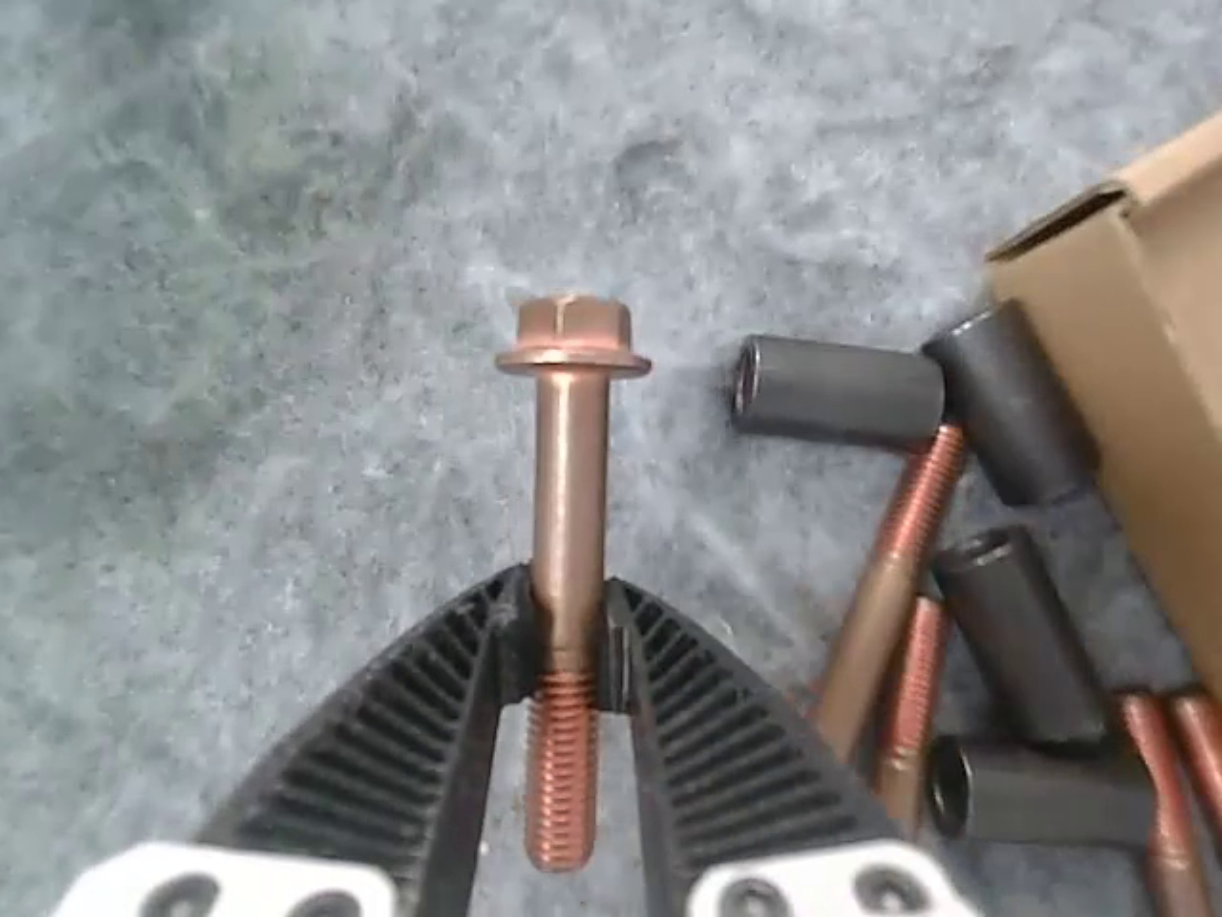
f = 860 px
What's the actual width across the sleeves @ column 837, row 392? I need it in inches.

That'd be about 0.7 in.

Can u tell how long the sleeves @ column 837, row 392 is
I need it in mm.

I make the sleeves @ column 837, row 392 about 40 mm.

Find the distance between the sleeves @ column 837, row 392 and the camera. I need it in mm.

Somewhere near 163 mm.

